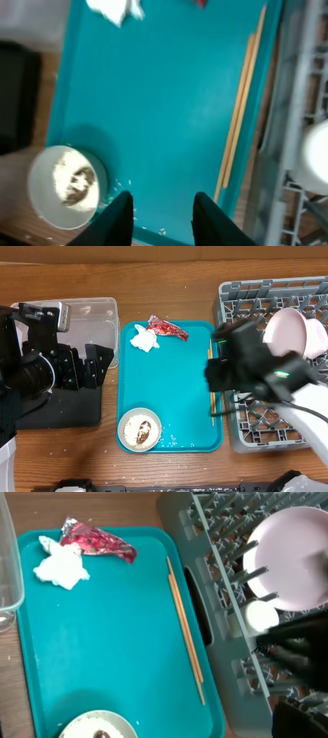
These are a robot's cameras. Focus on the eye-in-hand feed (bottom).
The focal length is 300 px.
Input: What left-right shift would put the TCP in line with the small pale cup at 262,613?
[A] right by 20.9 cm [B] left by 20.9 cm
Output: A
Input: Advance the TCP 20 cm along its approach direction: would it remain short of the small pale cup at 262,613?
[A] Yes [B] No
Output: A
